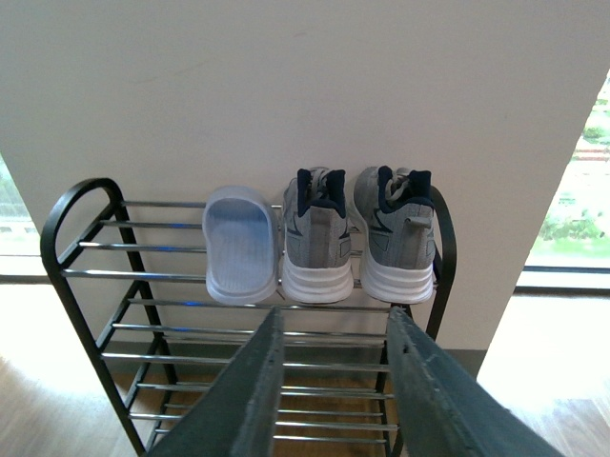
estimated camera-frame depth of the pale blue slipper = 0.48 m.
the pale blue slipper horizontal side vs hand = Left.
